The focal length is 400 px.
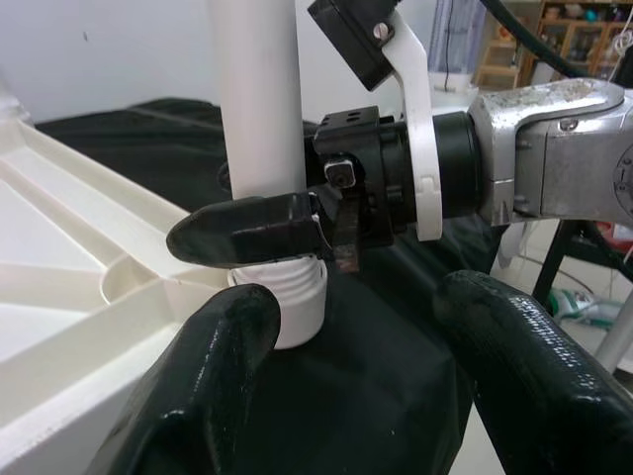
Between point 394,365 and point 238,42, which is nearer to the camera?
point 238,42

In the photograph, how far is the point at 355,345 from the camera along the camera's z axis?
0.222m

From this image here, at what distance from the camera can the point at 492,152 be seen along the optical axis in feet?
0.492

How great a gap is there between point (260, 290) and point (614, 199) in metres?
0.129

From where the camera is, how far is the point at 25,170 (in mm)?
373

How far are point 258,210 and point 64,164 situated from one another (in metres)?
0.308

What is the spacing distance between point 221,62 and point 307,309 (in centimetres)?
12.0

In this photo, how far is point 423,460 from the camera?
17.4cm

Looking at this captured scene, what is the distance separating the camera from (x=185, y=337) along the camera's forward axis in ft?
0.233

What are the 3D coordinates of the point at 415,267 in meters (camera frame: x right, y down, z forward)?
(0.064, 0.019, 0.284)

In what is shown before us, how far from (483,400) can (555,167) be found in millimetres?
105

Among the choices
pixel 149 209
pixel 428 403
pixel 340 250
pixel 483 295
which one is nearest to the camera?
pixel 483 295

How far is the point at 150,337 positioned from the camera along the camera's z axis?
0.178 metres

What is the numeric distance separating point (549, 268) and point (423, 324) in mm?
867

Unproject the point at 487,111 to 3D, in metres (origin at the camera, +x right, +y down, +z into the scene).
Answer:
(0.061, -0.049, 0.151)

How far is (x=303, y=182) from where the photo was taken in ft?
0.594

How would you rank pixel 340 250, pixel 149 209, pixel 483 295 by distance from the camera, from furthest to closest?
pixel 149 209, pixel 340 250, pixel 483 295

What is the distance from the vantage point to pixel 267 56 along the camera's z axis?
0.507 ft

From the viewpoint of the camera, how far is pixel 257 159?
0.168 m

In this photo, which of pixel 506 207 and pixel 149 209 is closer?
pixel 506 207

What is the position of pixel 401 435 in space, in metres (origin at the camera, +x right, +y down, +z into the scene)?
(0.034, 0.087, 0.180)

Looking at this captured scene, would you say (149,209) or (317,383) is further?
(149,209)

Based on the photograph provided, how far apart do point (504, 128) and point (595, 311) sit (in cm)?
103.8
